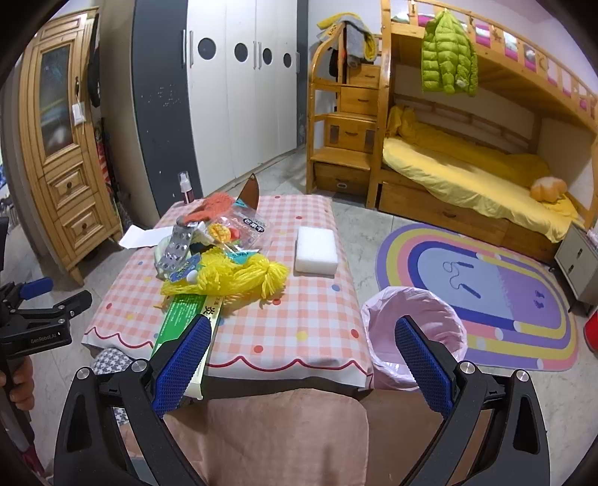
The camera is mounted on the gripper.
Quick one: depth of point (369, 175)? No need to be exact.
roughly 1410 mm

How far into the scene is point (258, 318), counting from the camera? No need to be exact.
roughly 310 mm

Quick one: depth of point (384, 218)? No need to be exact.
roughly 1362 mm

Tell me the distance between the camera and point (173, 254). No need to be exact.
roughly 371 mm

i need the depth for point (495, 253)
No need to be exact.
roughly 1090 mm

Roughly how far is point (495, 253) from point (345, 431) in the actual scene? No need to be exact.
roughly 1515 mm

